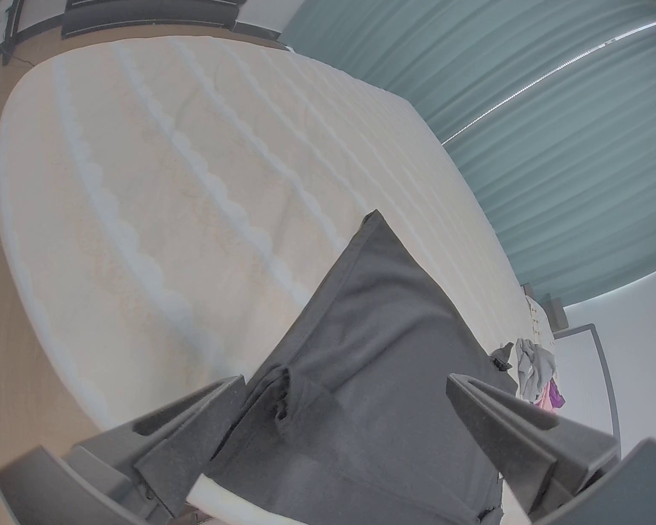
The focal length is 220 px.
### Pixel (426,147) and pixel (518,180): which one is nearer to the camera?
pixel (426,147)

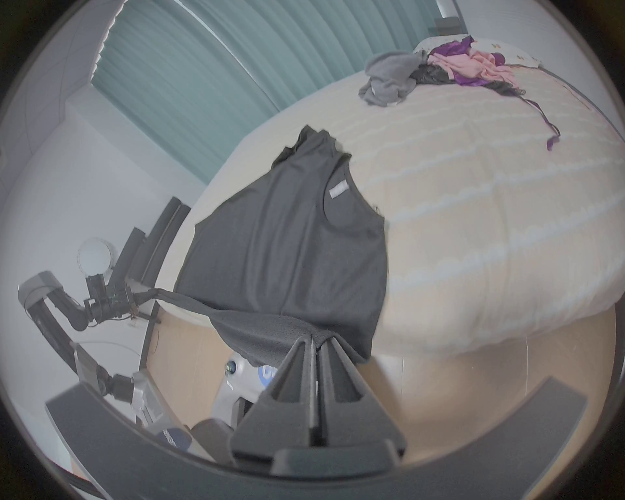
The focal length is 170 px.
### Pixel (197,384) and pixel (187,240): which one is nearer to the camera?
pixel (187,240)

